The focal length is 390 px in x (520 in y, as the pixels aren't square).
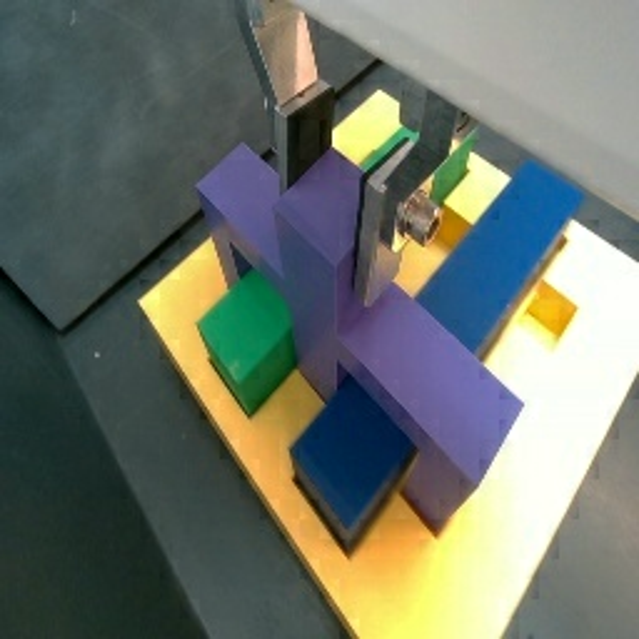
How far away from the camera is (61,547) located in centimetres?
17.4

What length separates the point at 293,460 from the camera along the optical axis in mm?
172

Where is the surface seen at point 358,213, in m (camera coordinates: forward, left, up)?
(0.122, -0.014, 0.025)

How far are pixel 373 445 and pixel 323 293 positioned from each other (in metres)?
0.058

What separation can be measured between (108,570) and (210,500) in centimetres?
6.6

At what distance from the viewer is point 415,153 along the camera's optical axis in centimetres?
10.7

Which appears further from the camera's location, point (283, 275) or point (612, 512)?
point (612, 512)

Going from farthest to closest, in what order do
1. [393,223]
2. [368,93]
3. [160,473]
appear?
[368,93]
[160,473]
[393,223]

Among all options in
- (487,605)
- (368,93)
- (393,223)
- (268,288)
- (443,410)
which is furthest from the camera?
(368,93)

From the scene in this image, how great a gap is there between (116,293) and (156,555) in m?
0.169

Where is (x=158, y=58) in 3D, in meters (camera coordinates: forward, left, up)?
(0.324, 0.128, 0.166)

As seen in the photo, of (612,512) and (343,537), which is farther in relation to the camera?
(612,512)

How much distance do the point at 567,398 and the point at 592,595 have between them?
0.083 metres

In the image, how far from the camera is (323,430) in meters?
0.171

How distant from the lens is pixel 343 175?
0.142 meters

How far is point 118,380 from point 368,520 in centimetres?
20.8

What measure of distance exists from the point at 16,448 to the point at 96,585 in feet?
0.214

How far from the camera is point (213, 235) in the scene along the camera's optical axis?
21.1 cm

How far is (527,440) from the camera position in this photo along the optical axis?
193mm

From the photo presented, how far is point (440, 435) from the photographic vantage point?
136 mm

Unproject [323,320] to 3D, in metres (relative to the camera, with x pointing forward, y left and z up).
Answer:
(0.157, -0.004, 0.000)

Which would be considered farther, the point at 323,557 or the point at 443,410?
the point at 323,557

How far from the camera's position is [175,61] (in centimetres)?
33.1
